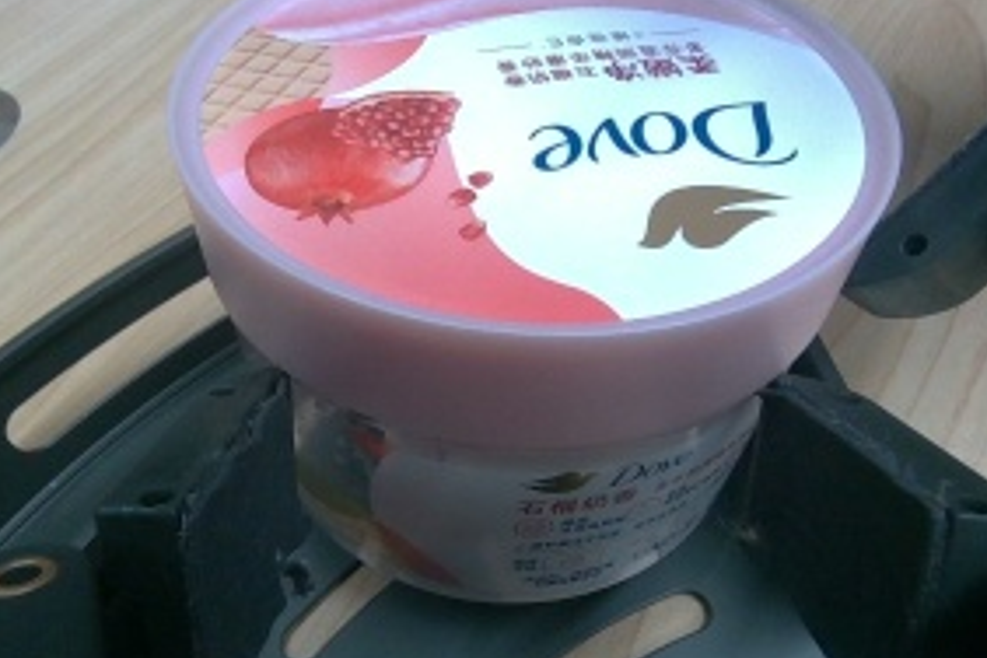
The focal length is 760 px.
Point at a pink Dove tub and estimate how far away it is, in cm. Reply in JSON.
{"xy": [540, 180], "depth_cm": 7.9}
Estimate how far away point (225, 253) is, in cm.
8.0
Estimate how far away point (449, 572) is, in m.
0.105
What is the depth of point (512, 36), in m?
0.095
